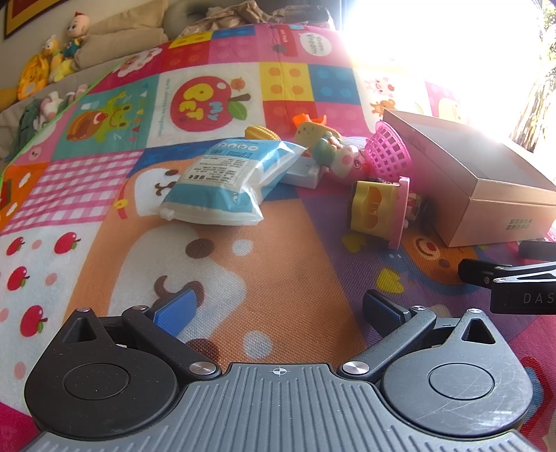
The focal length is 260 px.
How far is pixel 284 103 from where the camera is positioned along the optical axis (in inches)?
17.44

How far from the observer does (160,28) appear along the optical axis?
0.830 meters

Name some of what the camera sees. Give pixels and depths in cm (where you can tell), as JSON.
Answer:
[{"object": "pink mesh basket", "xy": [389, 153]}, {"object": "small pig figurine", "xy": [343, 156], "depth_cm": 24.7}, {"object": "yellow-and-pink round toy", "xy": [378, 212], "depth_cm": 18.4}, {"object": "yellow toy corn cob", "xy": [261, 134]}, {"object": "blue-and-white plastic pouch", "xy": [222, 181], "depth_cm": 19.1}]

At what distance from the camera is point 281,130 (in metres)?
0.422

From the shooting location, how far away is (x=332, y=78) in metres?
0.466

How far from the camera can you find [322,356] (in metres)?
0.129

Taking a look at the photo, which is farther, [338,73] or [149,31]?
[149,31]

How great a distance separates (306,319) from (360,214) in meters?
0.091

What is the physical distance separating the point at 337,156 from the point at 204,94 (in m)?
0.314

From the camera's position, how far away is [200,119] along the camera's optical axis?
1.343 feet

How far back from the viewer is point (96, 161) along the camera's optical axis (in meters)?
0.337

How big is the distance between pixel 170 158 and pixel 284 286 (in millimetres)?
258

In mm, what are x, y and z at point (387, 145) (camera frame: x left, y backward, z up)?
(-105, -227, 81)

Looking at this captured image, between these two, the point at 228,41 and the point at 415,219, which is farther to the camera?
the point at 228,41

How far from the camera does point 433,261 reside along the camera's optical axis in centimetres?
18.4

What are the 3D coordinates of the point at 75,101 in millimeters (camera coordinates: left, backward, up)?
(455, -392, 286)

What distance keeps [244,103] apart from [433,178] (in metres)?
0.352

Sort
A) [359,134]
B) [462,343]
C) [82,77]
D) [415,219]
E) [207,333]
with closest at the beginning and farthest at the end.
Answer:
1. [462,343]
2. [207,333]
3. [415,219]
4. [359,134]
5. [82,77]
